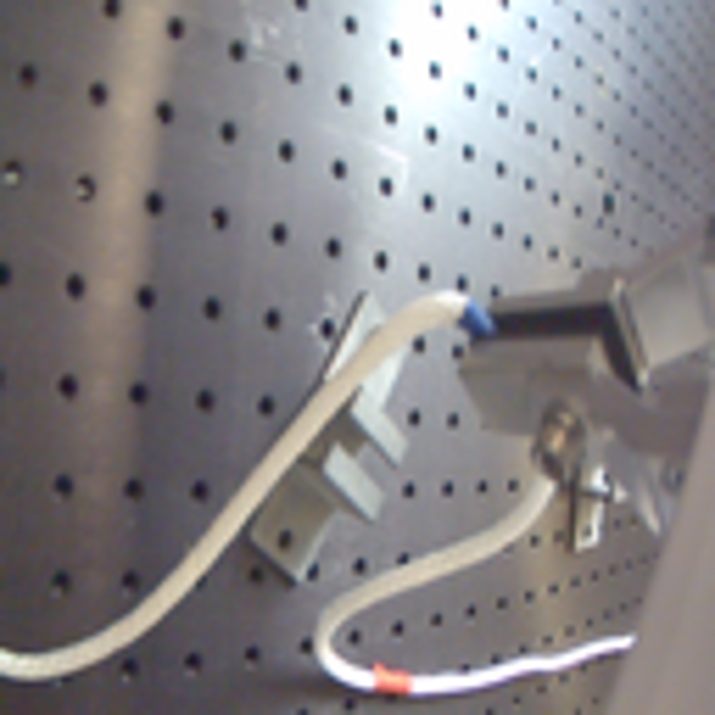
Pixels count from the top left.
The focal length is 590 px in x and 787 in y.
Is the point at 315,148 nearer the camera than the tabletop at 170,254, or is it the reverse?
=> tabletop at 170,254
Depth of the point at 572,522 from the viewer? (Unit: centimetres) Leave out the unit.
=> 34.6
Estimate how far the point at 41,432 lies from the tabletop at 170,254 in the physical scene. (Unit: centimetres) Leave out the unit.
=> 6.4
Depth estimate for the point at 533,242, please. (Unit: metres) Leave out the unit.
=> 0.315
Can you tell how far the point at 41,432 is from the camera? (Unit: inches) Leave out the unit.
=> 6.7
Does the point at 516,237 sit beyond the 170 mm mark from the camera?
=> Yes.
